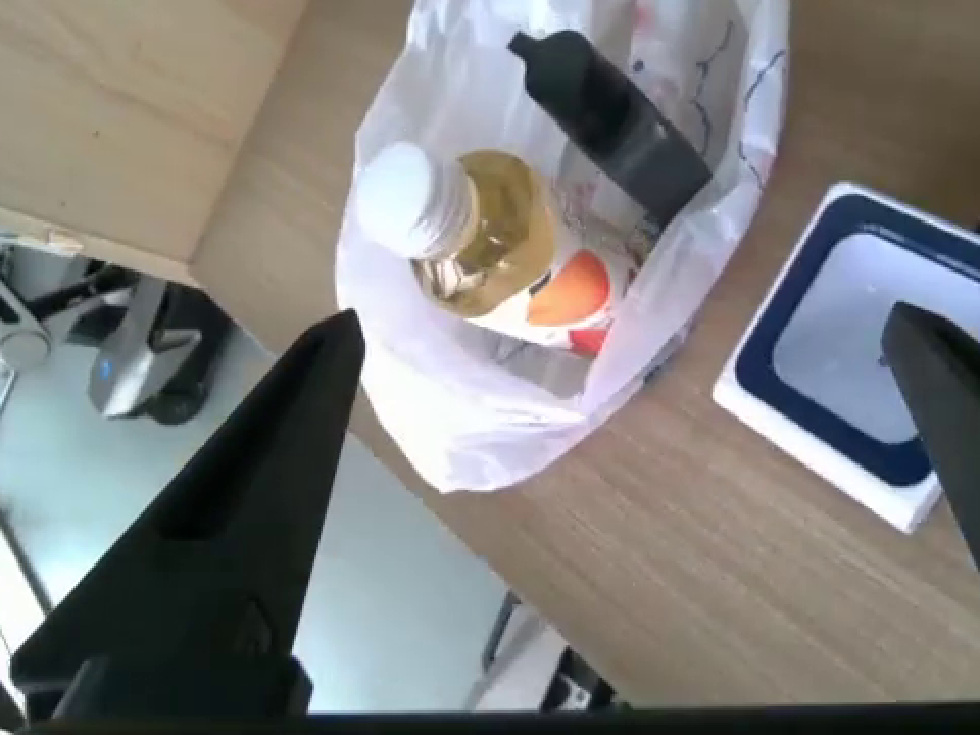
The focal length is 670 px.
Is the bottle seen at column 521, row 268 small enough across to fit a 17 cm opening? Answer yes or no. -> Yes.
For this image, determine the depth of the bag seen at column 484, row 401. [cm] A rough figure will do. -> 33
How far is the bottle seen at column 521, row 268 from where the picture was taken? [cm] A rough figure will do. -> 28
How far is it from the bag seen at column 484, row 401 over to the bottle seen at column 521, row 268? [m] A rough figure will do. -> 0.08
